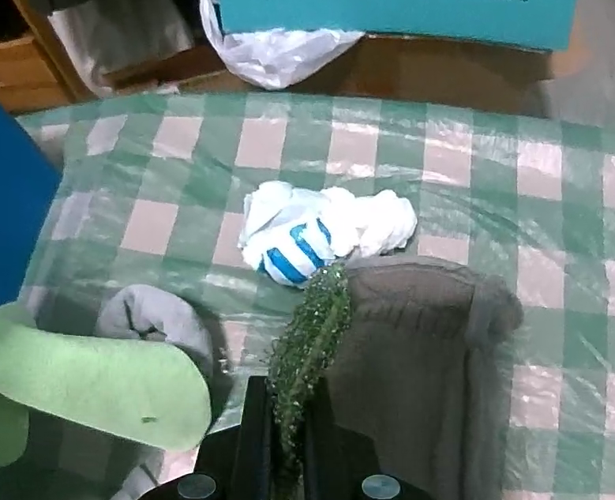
Between the surface at [387, 69] and the surface at [348, 446], the one that comes first in depth is the surface at [348, 446].
In camera coordinates, the surface at [115, 146] has a depth of 32 cm.
The camera sees the surface at [68, 378] at a depth of 16 cm.
The surface at [348, 446] lies at a distance from the surface at [387, 69] of about 46 cm.
From the camera's viewpoint, the farther of the surface at [389, 363] and the surface at [256, 174] is the surface at [256, 174].
The picture puts the surface at [354, 181] at a depth of 30 cm.
The distance separating the surface at [68, 378] and the surface at [115, 146] is roughly 21 cm.
